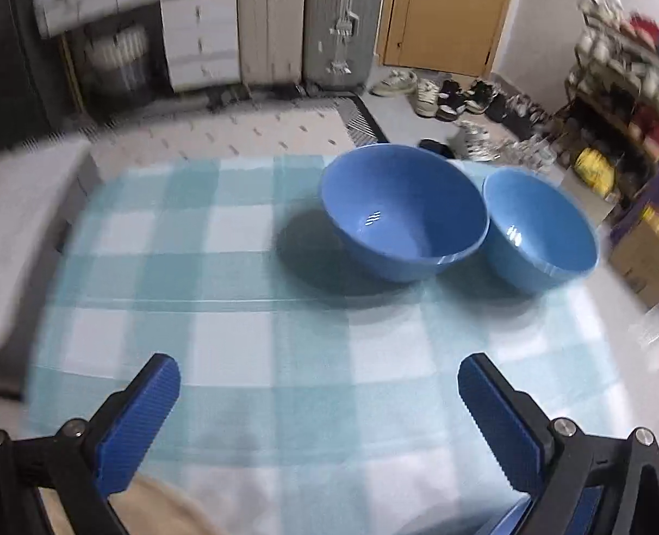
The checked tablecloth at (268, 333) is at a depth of 0.300 m.
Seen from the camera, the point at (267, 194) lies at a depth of 0.407 m.
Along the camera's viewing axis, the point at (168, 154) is 1.145 m out.
